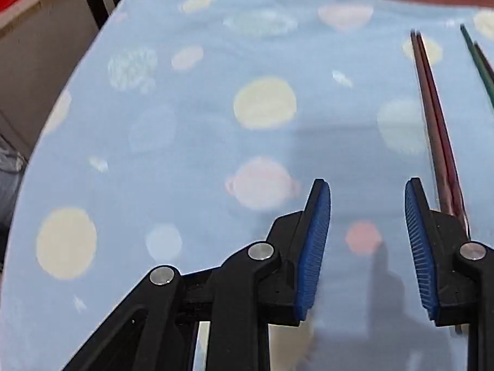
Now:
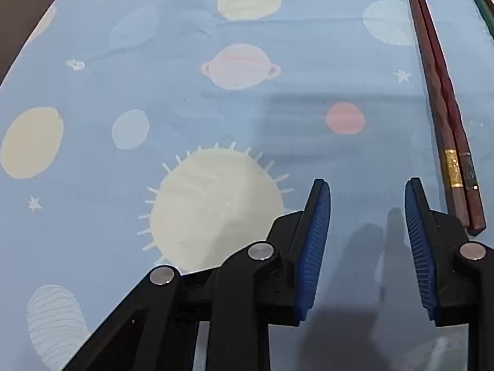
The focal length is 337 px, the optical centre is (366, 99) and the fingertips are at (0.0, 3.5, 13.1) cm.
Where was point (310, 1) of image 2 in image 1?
[324, 103]
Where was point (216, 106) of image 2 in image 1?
[242, 224]
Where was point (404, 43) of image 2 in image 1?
[418, 150]
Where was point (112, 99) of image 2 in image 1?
[141, 209]
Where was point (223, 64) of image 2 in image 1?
[246, 181]
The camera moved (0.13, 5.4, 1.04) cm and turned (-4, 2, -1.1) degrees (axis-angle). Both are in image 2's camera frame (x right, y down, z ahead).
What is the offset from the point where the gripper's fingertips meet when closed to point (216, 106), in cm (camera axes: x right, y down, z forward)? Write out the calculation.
Same point in image 1: (242, 224)
Lens distortion: too large to triangulate
Depth ≈ 16.3 cm
Right of the camera ≈ -7.8 cm
Down from the camera ≈ 0.4 cm
Offset = (right, down, depth) - fingertips = (-7.8, 0.4, 16.3) - (0.0, 3.5, 13.1) = (-7.8, -3.1, 3.2) cm
Would the fingertips close on that exact spot? no
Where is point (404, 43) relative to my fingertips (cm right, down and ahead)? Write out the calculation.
Same point in image 1: (418, 150)
Lens distortion: small
Corrected for the turn = (418, 150) rotated by (4, -2, 1.1) degrees = (405, 127)
Parallax in y = 127 - 43 = 84 px
Pixels from centre = 127 - 99 = 28 px
Depth = (focal length · move down - pixels from centre · move ahead) / parallax = (337 · 5.4 - 28 · 1.04) / 84 = (1819.8 - 29.12) / 84 = 1790.68 / 84 = 21.3 cm
Right of the camera = (x - centre x) · depth / focal length = (404 - 366) · 21.3 / 337 = 2.4 cm
Down from the camera = (y - centre y) · depth / focal length = (43 - 99) · 21.3 / 337 = -3.5 cm
Offset = (right, down, depth) - fingertips = (2.4, -3.5, 21.3) - (0.0, 3.5, 13.1) = (2.4, -7.0, 8.2) cm
Would the fingertips close on that exact spot? no
